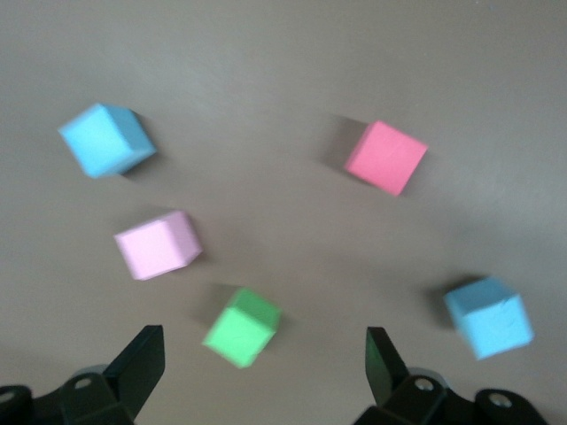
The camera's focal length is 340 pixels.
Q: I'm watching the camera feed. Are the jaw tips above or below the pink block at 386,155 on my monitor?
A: below
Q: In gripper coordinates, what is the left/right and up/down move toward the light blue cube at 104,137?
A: left 19.0 cm and up 13.0 cm
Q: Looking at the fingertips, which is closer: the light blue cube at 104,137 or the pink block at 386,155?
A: the pink block
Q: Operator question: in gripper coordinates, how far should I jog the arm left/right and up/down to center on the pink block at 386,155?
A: right 11.5 cm and up 10.8 cm
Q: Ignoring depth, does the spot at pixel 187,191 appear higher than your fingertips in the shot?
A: yes
